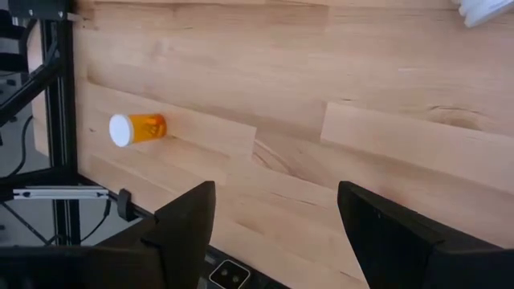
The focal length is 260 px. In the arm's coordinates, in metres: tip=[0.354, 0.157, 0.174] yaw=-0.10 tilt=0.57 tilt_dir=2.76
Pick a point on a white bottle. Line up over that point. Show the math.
White bottle: pixel (475, 14)
Where the gripper would land: (360, 132)
Gap right in the image ≈ 0.073 m
Gap up in the image ≈ 0.093 m
Image right, in the arm's axes = (cos(yaw), sin(yaw)) = (cos(-0.10), sin(-0.10)) = (0.995, -0.100)
Image up, in the arm's axes = (-sin(yaw), cos(yaw)) = (0.100, 0.995)
Move = gap right × image right + gap up × image up = 0.073 × (0.995, -0.100) + 0.093 × (0.100, 0.995) = (0.082, 0.085) m
Target = tip + move = (0.354, 0.157) + (0.082, 0.085) = (0.436, 0.242) m
Distance to move = √(0.082² + 0.085²) = 0.118 m
Lined up already (within 0.02 m)? 0.118 ≥ 0.02, so no
